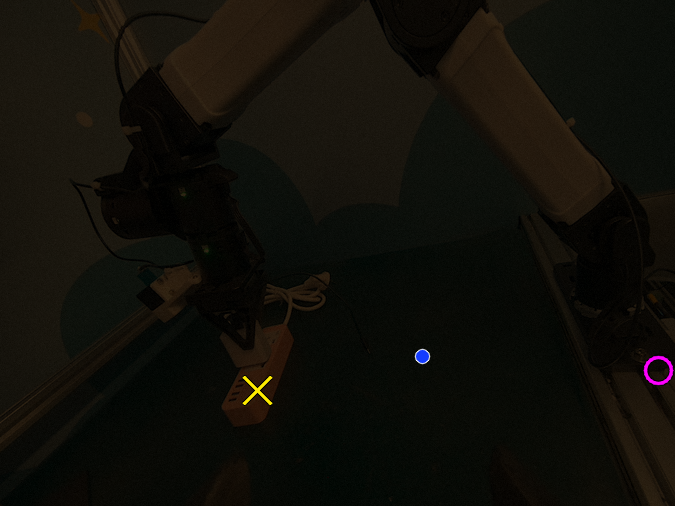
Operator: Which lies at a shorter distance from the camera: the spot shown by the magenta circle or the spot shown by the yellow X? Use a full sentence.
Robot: Comparing the spot shown by the magenta circle and the spot shown by the yellow X, the smaller distance from the camera belongs to the spot shown by the magenta circle.
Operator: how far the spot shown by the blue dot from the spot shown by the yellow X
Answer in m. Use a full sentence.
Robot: distance from the spot shown by the blue dot to the spot shown by the yellow X is roughly 0.209 m
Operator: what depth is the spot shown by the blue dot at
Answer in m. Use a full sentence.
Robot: The depth of the spot shown by the blue dot is 0.372 m.
